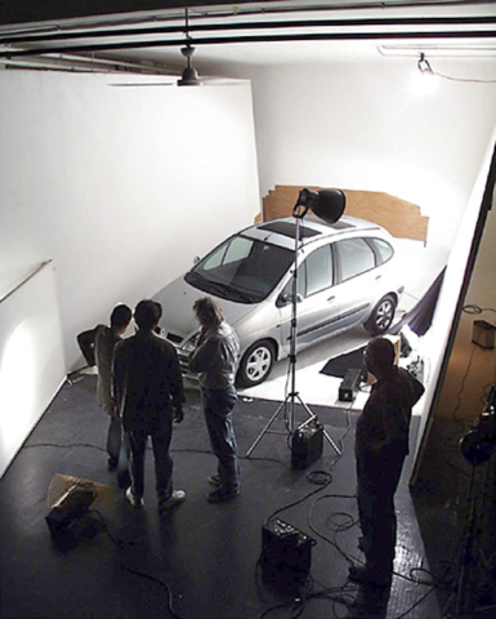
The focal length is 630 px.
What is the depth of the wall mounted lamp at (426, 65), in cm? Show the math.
Edge pixels: (421, 52), (432, 75)
Real span ≈ 28.6 cm
Span in the image = √((432 − 421)² + (75 − 52)²) = 25 px
Depth = focal length × real span ÷ span in the image = 630 × 28.6 ÷ 25 = 720.7 cm
